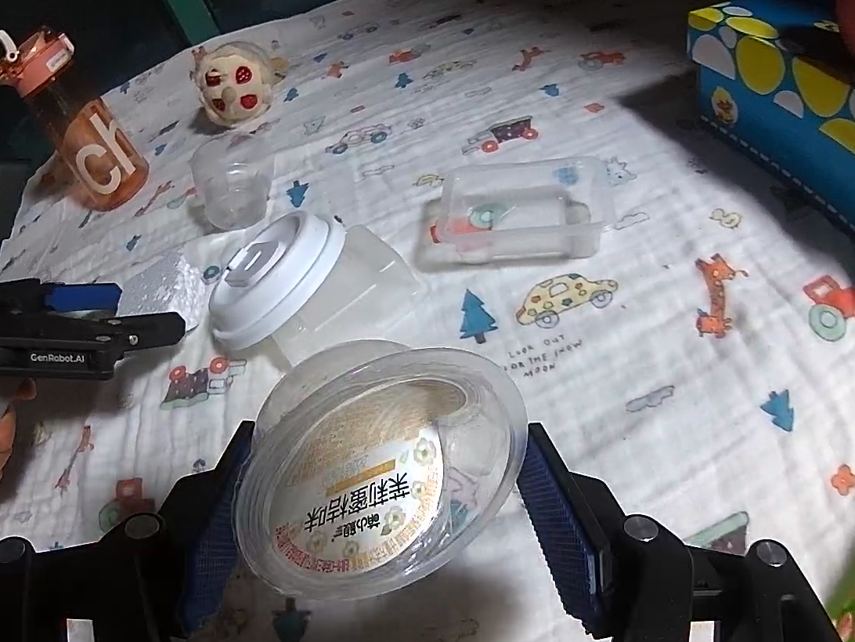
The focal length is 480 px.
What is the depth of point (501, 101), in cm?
34.6
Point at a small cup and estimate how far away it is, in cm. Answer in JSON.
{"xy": [228, 168], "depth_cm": 33.9}
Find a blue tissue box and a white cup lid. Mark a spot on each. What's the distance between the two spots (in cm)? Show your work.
Blue tissue box: at (745, 51), depth ≈ 18.3 cm
White cup lid: at (289, 259), depth ≈ 23.0 cm
Offset across the image ≈ 27.1 cm
Depth offset = 23.0 - 18.3 = 4.7 cm
Distance = √(offset across the image² + depth offset²) = √(27.1² + 4.7²) = 27.5 cm
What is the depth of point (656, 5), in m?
0.40
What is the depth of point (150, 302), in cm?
27.9
